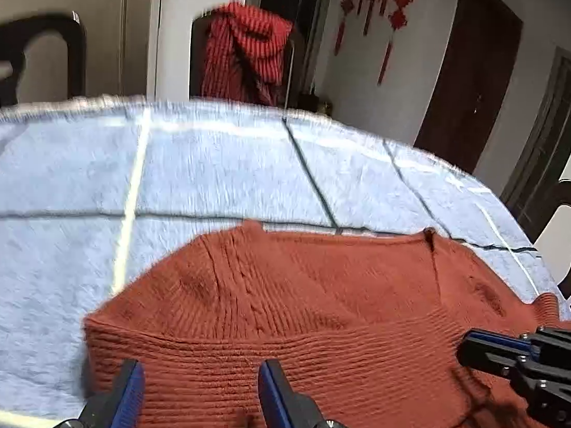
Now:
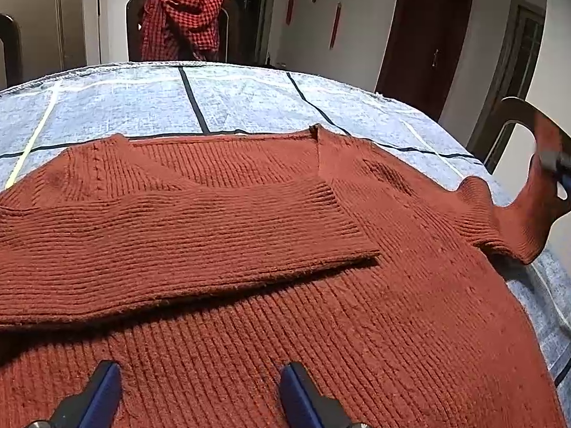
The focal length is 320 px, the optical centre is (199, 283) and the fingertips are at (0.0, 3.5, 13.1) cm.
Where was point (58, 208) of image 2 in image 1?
[225, 348]
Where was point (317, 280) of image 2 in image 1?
out of view
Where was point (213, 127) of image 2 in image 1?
[339, 218]
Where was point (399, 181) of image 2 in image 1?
[495, 301]
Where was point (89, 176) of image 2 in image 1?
[237, 287]
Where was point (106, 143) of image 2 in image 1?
[244, 234]
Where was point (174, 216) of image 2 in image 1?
[350, 369]
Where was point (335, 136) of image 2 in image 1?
[445, 242]
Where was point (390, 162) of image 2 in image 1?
[486, 276]
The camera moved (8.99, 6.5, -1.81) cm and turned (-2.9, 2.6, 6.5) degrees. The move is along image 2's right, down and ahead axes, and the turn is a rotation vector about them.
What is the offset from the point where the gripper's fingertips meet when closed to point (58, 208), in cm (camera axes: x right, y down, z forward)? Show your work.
Same point in image 1: (225, 348)
Lens distortion: too large to triangulate
Depth ≈ 16.8 cm
Right of the camera ≈ -8.1 cm
Down from the camera ≈ -4.4 cm
Offset = (right, down, depth) − fingertips = (-8.1, -4.4, 16.8) − (0.0, 3.5, 13.1) = (-8.1, -7.9, 3.7) cm
Is that point where the fingertips would close? no
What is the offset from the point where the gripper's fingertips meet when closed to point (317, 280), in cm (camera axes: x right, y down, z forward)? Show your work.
Same point in image 1: out of view, so can't triangulate
Depth ≈ 15.5 cm
Right of the camera ≈ 6.0 cm
Down from the camera ≈ -0.2 cm
Offset = (right, down, depth) − fingertips = (6.0, -0.2, 15.5) − (0.0, 3.5, 13.1) = (6.0, -3.7, 2.4) cm
Is that point where the fingertips would close? no
